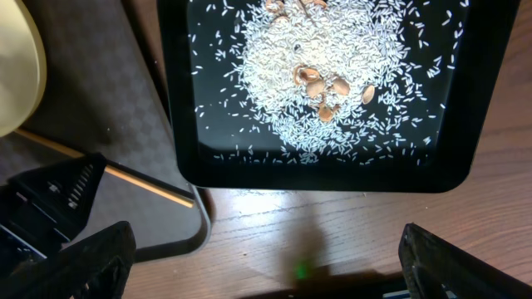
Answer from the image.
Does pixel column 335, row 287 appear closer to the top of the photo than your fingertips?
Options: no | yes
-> no
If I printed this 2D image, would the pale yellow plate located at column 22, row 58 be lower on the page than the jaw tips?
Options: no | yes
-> no
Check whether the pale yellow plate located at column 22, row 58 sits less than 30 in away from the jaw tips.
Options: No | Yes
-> Yes
